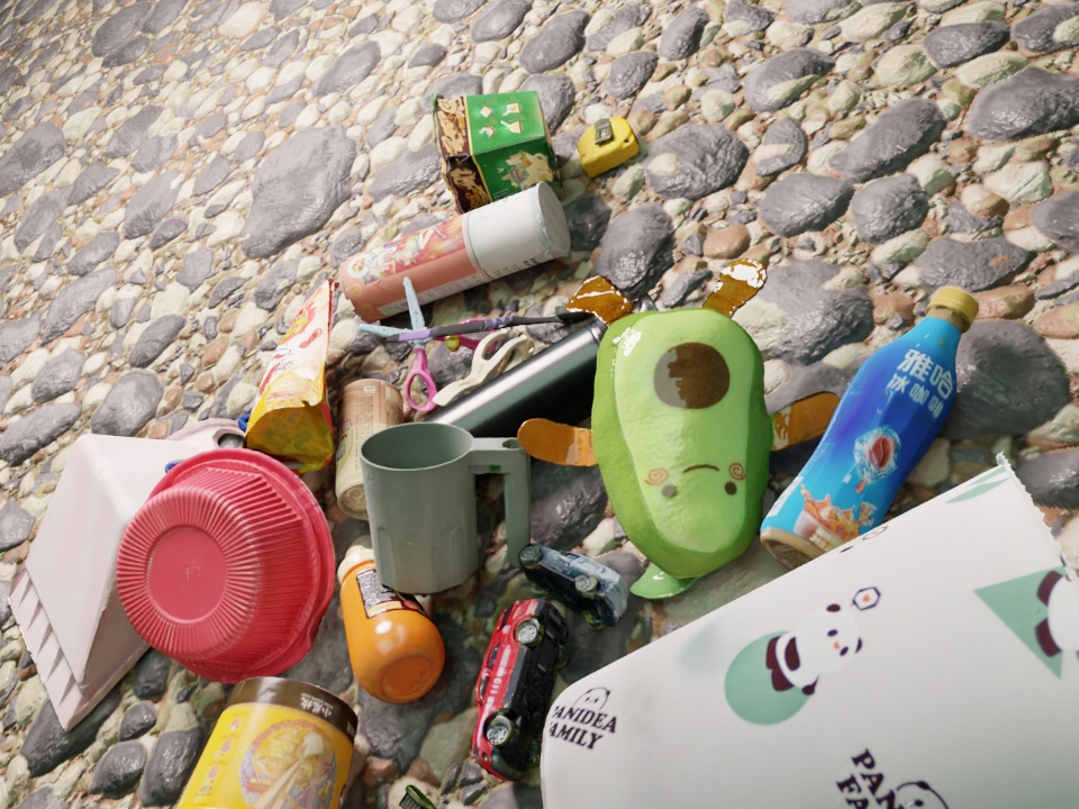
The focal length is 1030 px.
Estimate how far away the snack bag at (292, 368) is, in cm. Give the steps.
Edge pixels: (319, 285), (317, 470)
Actual size ≈ 16.7 cm
Size in the image = √((319 - 317)² + (470 - 285)²) = 185 px
Distance from the camera = focal length · actual size / size in the image = 1030 · 16.7 / 185 = 93.0 cm
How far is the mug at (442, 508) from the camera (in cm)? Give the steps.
Edge pixels: (431, 422), (431, 594)
Actual size ≈ 12.7 cm
Size in the image = 594 - 422 = 172 px
Distance from the camera = focal length · actual size / size in the image = 1030 · 12.7 / 172 = 76.1 cm
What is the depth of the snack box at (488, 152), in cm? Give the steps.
Edge pixels: (439, 95), (468, 212)
Actual size ≈ 11.7 cm
Size in the image = √((468 - 439)² + (212 - 95)²) = 121 px
Distance from the camera = focal length · actual size / size in the image = 1030 · 11.7 / 121 = 99.6 cm
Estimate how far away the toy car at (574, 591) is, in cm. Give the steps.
Edge pixels: (528, 544), (623, 614)
Actual size ≈ 8.4 cm
Size in the image = √((623 - 528)² + (614 - 544)²) = 118 px
Distance from the camera = focal length · actual size / size in the image = 1030 · 8.4 / 118 = 73.3 cm
